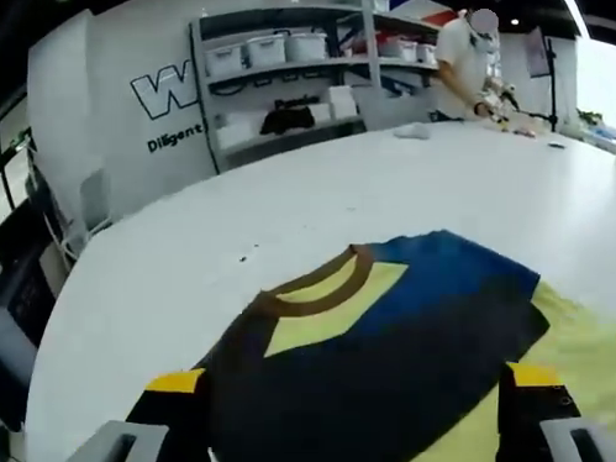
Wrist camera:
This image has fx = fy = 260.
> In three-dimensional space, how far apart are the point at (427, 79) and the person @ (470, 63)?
Best guess: 247.5 cm.
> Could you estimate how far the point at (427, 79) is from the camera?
It's about 301.6 cm away.
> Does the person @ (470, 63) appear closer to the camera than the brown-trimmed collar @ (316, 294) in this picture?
No.
